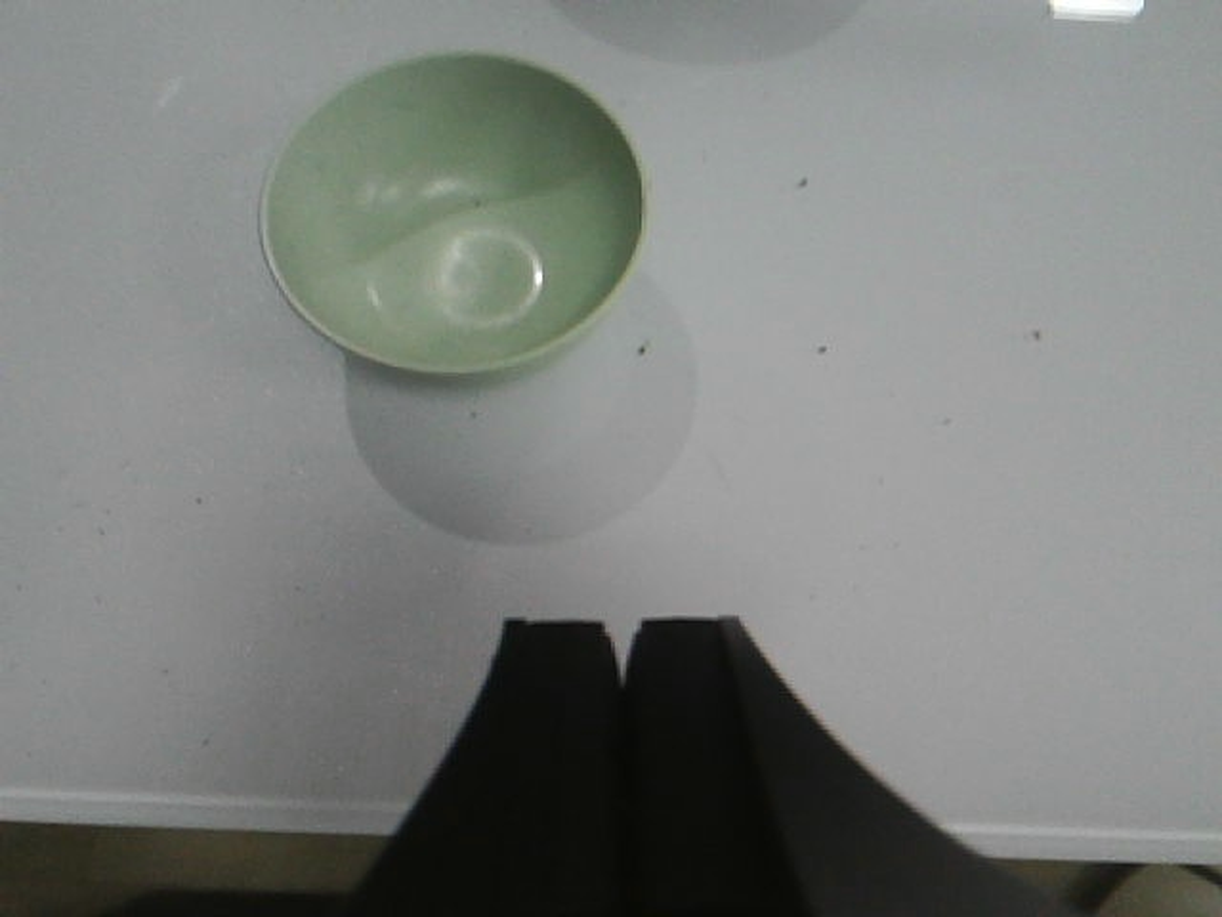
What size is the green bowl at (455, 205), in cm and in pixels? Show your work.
Physical size ≈ 13.7 cm
Edges: (262, 213), (642, 213)
Size in pixels = 642 − 262 = 380 px
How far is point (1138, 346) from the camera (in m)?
0.382
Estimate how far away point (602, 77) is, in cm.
42.7
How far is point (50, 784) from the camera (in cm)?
31.4
